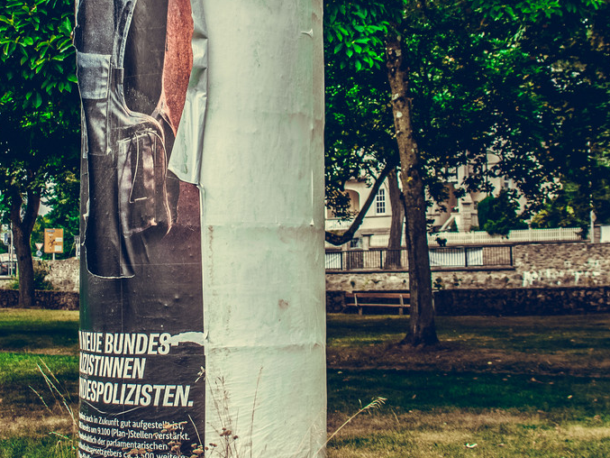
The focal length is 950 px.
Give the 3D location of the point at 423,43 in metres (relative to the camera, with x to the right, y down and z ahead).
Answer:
(2.26, -3.55, 17.89)

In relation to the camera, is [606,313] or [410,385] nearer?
[410,385]

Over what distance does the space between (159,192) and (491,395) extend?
7.62m

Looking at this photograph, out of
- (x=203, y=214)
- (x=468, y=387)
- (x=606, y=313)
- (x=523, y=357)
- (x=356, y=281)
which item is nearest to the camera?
(x=203, y=214)

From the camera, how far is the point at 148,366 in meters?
5.67

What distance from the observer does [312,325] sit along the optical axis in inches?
242

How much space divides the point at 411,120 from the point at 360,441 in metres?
9.05

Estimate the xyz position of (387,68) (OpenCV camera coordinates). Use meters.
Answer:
(1.48, -2.87, 16.72)

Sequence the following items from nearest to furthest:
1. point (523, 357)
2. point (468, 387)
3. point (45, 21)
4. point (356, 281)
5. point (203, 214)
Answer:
point (203, 214)
point (45, 21)
point (468, 387)
point (523, 357)
point (356, 281)

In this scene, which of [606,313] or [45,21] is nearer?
[45,21]

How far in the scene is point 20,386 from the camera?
504 inches

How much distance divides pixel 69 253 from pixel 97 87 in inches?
2206

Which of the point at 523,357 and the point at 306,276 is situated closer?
the point at 306,276

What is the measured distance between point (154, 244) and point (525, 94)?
1621cm

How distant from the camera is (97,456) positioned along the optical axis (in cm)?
579

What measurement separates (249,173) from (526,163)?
20.8 metres

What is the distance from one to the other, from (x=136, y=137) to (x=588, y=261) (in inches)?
1097

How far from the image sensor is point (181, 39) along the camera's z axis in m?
5.72

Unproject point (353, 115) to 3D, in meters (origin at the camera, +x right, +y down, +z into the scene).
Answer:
(1.00, -2.32, 19.20)

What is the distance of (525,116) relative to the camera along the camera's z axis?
2105cm

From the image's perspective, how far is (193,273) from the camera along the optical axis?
5672 mm

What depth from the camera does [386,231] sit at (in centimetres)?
6900

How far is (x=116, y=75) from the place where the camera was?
5802 millimetres
